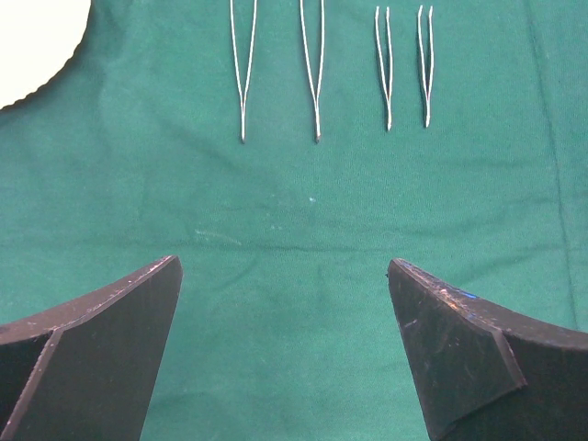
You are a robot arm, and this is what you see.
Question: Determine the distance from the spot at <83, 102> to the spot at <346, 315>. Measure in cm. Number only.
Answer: 23.6

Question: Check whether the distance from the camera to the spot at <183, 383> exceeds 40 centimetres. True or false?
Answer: False

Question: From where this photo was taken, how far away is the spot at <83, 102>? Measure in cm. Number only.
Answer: 25.4

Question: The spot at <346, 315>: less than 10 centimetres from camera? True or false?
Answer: False

